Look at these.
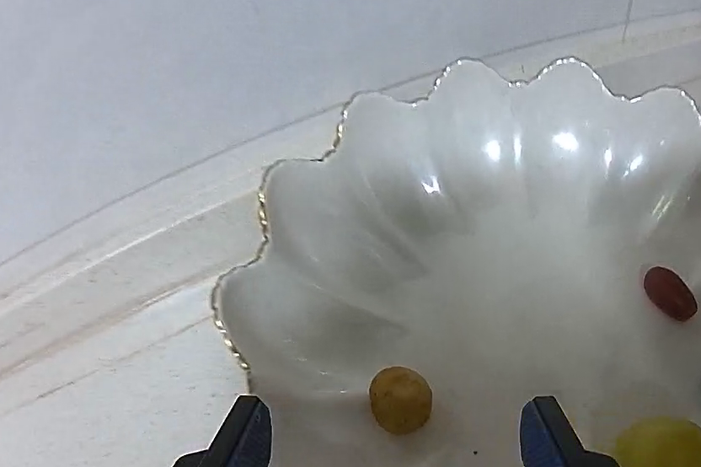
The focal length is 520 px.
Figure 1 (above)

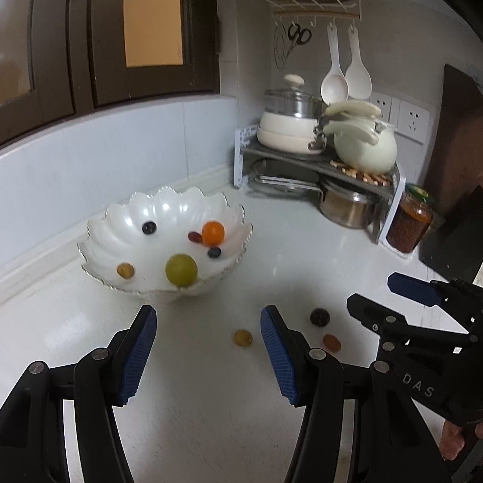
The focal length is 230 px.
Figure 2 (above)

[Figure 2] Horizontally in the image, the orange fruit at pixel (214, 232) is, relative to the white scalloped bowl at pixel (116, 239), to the right.
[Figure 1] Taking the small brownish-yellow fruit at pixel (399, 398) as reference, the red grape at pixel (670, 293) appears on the right side in the photo.
